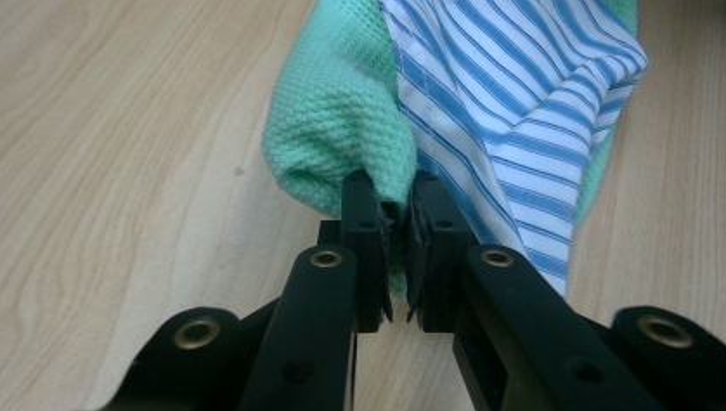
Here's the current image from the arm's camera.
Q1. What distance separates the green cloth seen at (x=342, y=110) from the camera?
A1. 9.7 cm

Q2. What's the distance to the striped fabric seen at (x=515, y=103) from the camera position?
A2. 12.1 cm

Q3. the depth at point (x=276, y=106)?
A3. 10.2 cm

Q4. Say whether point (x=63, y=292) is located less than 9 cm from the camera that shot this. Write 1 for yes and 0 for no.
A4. 0

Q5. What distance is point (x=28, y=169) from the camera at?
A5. 15.9 cm

